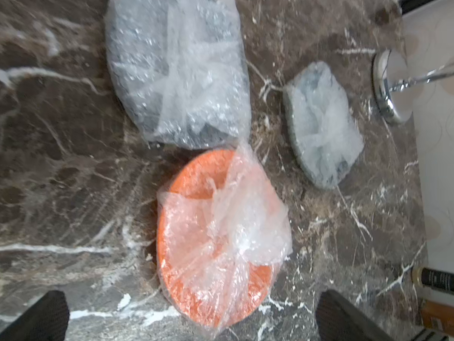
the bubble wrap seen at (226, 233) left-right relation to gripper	Right
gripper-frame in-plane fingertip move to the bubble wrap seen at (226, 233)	3.1 centimetres to the right, then 6.0 centimetres down
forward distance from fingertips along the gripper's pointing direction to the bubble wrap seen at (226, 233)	10.3 centimetres
